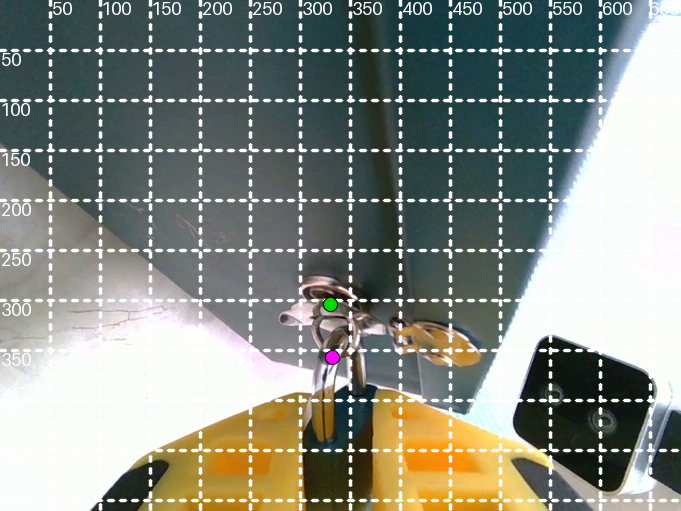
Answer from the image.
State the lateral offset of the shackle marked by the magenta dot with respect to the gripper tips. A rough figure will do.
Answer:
left by 1 mm
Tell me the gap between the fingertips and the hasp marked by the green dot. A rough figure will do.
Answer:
27 mm
